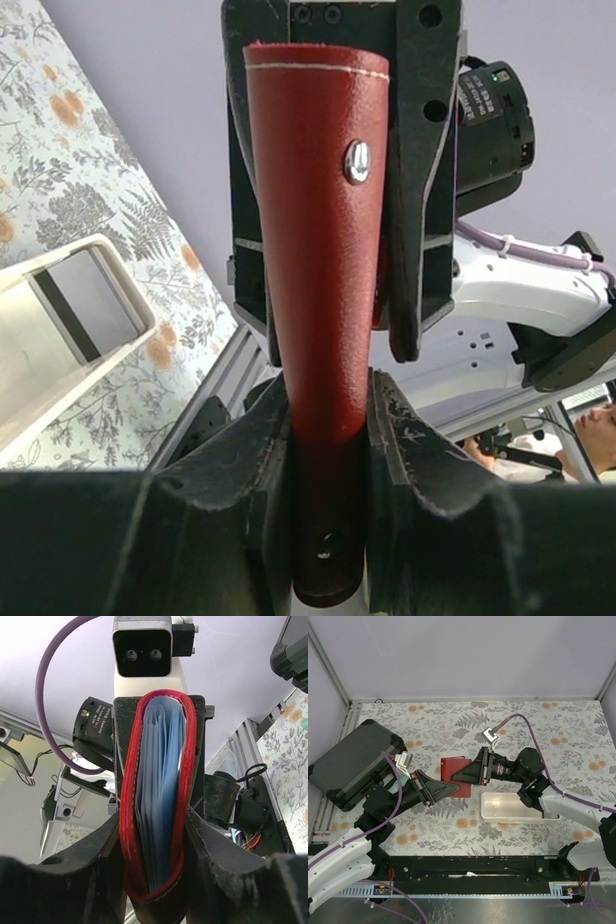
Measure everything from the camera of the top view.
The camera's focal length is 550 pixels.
- From the viewpoint of this shot, is the surface at (119, 117) under 100 cm away? Answer yes or no.
- yes
- I need to know which of the surface at (591, 559) and the holder near (324, 257) is farther from the camera.
- I'd go with the holder near (324, 257).
- From the camera, how far is the surface at (288, 311)?
- 9.4 cm from the camera.
- Could you tell me how far apart the surface at (257, 112) and the holder near (324, 257) really are?
- Estimated: 2.4 cm.
- Give the depth of the surface at (88, 309) relative to the camera.
- 48.5 cm.
- Which of these two is further from the camera: the surface at (505, 116), the surface at (257, 112)?
- That's the surface at (505, 116).
- Depth reading at the surface at (24, 121)?
- Close to 57.9 cm.
